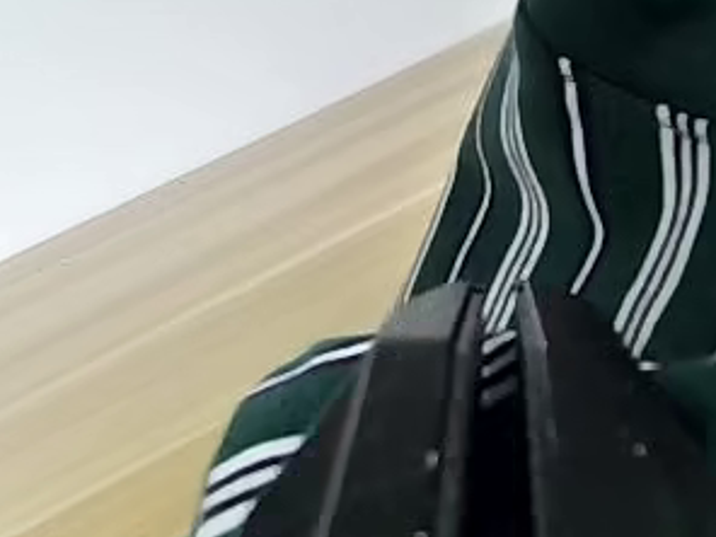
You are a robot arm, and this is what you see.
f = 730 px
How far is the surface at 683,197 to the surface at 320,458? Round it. 0.06 metres.
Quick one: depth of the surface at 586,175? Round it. 0.11 metres.
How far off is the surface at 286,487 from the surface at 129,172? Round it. 0.61 metres.
